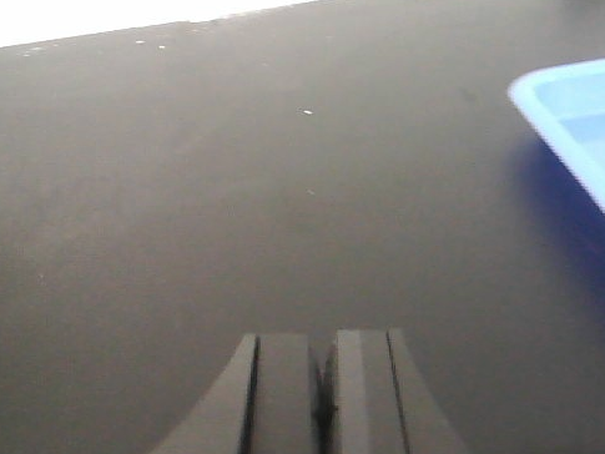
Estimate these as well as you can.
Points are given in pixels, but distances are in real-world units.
Euclidean pixel (91, 115)–pixel (76, 440) ... 35.2 centimeters
depth at pixel (472, 140) ... 42.0 centimeters
distance between pixel (334, 212) and pixel (472, 140) ... 11.8 centimeters
closer to viewer pixel (76, 440) vs pixel (150, 14) ... pixel (76, 440)
depth at pixel (91, 115) ... 55.1 centimeters
